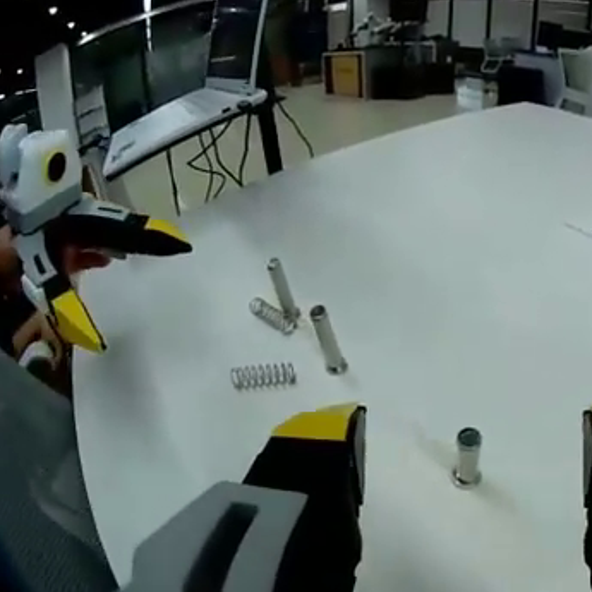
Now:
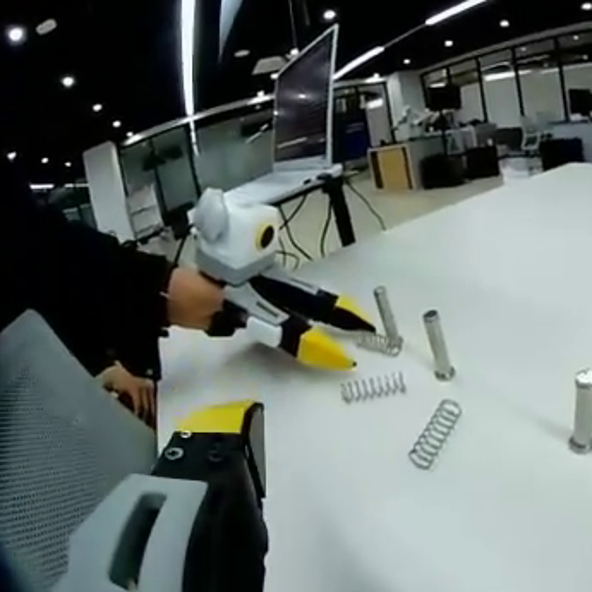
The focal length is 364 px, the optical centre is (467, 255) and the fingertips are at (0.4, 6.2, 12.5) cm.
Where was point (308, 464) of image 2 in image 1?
[193, 460]
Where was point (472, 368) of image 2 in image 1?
[366, 361]
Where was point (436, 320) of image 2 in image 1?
[324, 317]
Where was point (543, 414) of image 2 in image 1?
[430, 431]
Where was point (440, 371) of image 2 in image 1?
[331, 364]
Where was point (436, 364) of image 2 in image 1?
[327, 358]
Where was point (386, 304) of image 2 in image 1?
[283, 278]
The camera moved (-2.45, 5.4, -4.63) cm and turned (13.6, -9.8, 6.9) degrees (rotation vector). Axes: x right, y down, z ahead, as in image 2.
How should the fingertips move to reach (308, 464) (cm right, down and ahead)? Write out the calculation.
In image 1: (193, 460)
Lens distortion: too large to triangulate
Depth ≈ 20.2 cm
Right of the camera ≈ -10.9 cm
Down from the camera ≈ 14.3 cm
From the fingertips = (right, down, depth) - fingertips = (-10.9, 14.3, 20.2) - (0.4, 6.2, 12.5) = (-11.3, 8.1, 7.7) cm
Would the fingertips close on that exact spot? no
